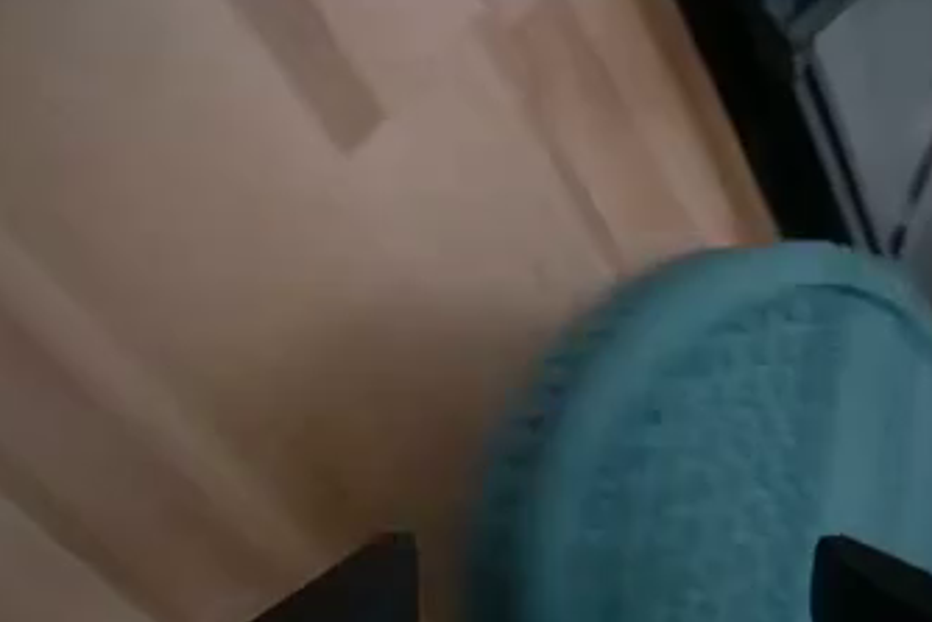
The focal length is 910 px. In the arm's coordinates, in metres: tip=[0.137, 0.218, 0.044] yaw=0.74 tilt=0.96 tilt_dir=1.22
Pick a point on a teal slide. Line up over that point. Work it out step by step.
Teal slide: at (754, 548)
Spot straight below the gripper: (606, 586)
Gap right in the image ≈ 0.027 m
Gap up in the image ≈ 0.003 m
Image right, in the arm's axes = (cos(yaw), sin(yaw)) = (cos(0.74), sin(0.74)) = (0.738, 0.674)
Image up, in the arm's axes = (-sin(yaw), cos(yaw)) = (-0.674, 0.738)
Move = gap right × image right + gap up × image up = 0.027 × (0.738, 0.674) + 0.003 × (-0.674, 0.738) = (0.018, 0.020) m
New position = tip + move = (0.137, 0.218) + (0.018, 0.020) = (0.155, 0.238) m
Length of the move = √(0.018² + 0.020²) = 0.027 m
Lined up before moving (within 0.02 m)? 0.027 ≥ 0.02, so no
